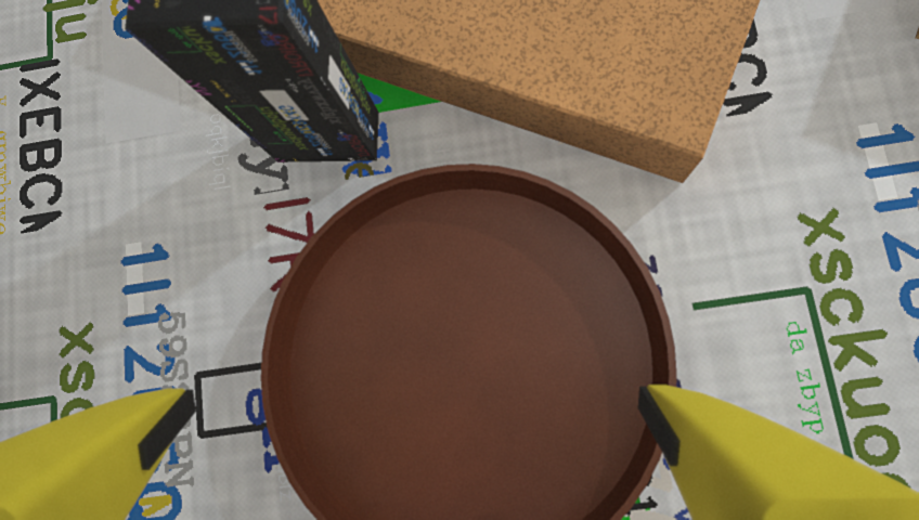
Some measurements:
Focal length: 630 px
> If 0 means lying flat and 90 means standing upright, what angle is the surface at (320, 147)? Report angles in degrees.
90
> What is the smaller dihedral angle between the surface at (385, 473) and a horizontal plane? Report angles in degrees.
0
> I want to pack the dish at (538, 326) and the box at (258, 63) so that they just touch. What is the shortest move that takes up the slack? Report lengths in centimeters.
1.4
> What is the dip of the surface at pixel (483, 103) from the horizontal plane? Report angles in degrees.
90
